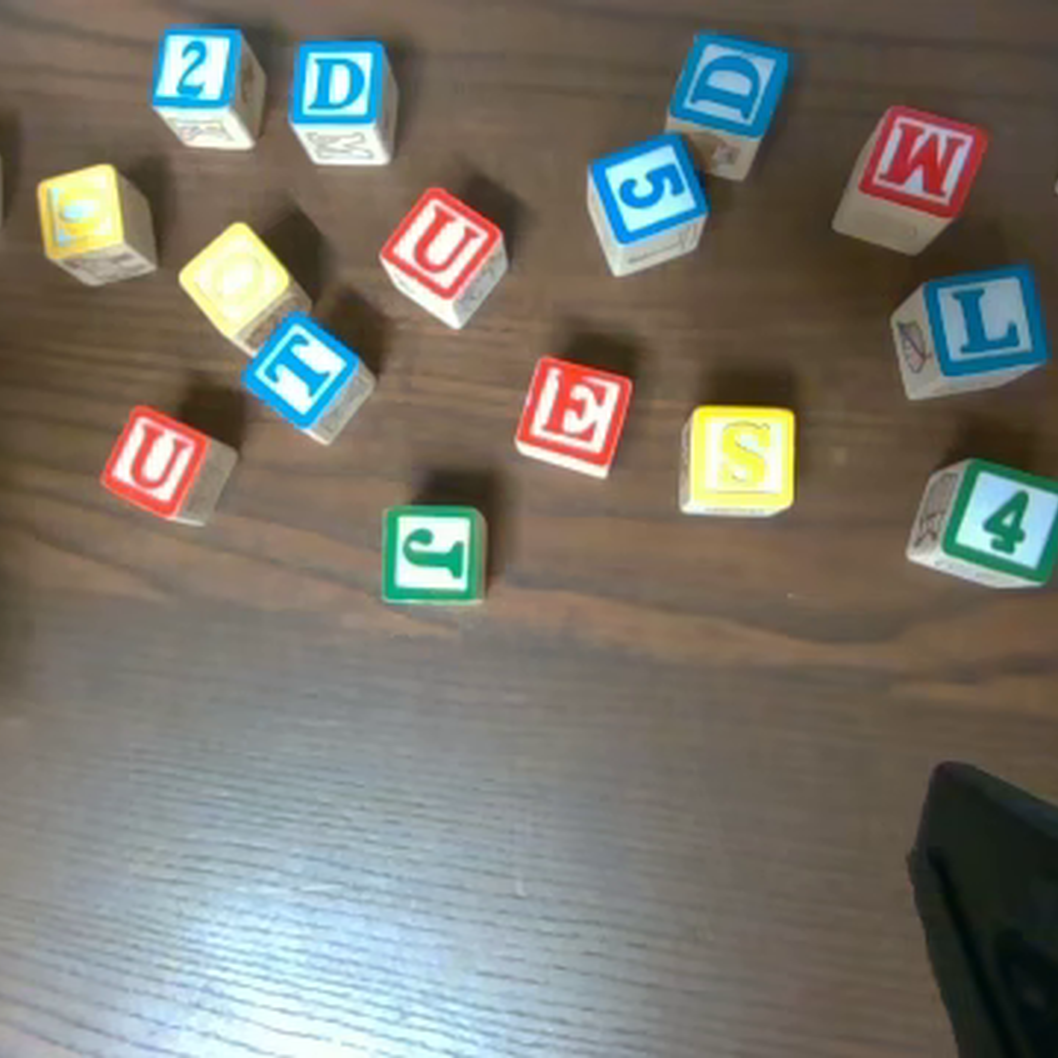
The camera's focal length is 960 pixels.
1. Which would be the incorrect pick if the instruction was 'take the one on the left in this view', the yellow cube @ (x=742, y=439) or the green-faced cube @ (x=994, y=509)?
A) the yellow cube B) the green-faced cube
B
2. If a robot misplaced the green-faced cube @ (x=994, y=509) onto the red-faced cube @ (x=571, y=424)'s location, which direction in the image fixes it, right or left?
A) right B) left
A
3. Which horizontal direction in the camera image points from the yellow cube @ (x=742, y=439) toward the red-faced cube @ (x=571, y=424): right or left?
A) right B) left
B
